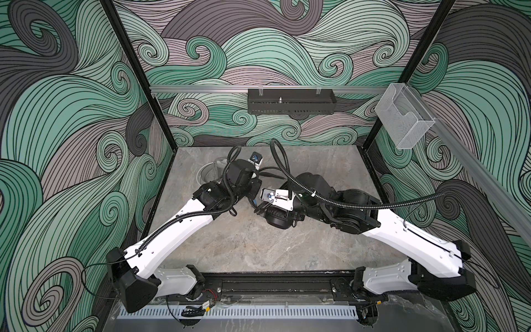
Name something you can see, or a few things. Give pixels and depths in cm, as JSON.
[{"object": "black base rail", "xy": [219, 287], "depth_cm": 75.2}, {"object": "white slotted cable duct", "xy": [239, 312], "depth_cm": 71.0}]
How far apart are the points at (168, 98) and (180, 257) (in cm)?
76.6
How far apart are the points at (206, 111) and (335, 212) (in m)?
0.908
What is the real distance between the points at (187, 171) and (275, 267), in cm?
68.0
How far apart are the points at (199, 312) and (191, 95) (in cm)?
94.3
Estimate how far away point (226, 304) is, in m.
0.720
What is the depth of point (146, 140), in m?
0.995
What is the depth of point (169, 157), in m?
1.235
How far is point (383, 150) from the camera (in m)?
1.122
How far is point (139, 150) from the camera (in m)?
0.940
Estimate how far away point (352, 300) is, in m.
0.725
